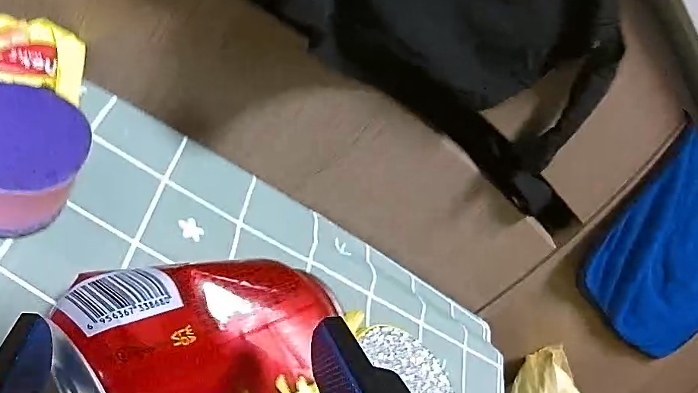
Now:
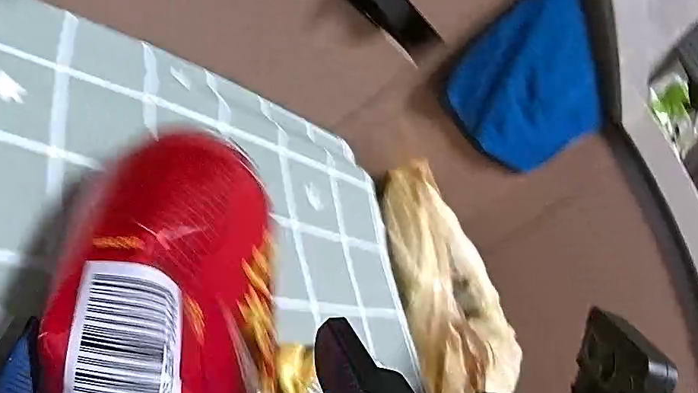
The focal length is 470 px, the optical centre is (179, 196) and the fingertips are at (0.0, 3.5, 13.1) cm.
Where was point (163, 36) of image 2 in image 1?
[331, 208]
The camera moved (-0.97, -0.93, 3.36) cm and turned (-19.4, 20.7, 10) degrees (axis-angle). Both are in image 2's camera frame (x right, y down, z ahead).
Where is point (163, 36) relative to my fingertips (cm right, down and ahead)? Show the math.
Same point in image 1: (331, 208)
Lens distortion: too large to triangulate
Depth by eye ≈ 26.1 cm
Right of the camera ≈ -1.0 cm
Down from the camera ≈ -9.3 cm
Offset = (right, down, depth) − fingertips = (-1.0, -9.3, 26.1) − (0.0, 3.5, 13.1) = (-1.0, -12.8, 13.0) cm
Between the fingers? no
